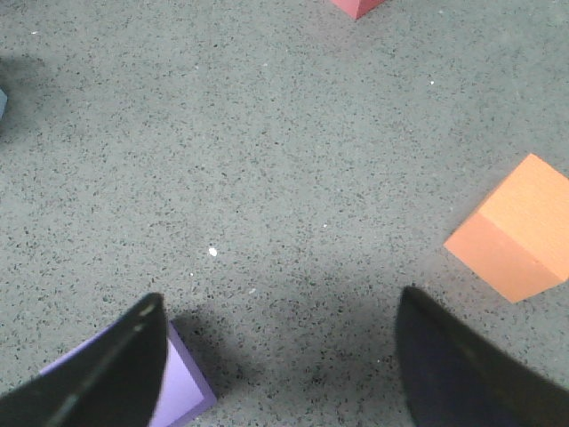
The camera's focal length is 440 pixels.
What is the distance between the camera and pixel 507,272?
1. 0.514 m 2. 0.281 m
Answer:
2. 0.281 m
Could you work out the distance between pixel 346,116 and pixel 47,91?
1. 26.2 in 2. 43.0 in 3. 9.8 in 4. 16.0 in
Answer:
3. 9.8 in
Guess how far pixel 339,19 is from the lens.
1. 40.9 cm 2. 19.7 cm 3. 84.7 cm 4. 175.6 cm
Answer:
1. 40.9 cm
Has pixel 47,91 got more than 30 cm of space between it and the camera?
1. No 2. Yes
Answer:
2. Yes
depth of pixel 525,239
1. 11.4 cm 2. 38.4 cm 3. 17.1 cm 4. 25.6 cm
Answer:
4. 25.6 cm
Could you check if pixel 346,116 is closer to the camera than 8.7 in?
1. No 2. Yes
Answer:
1. No
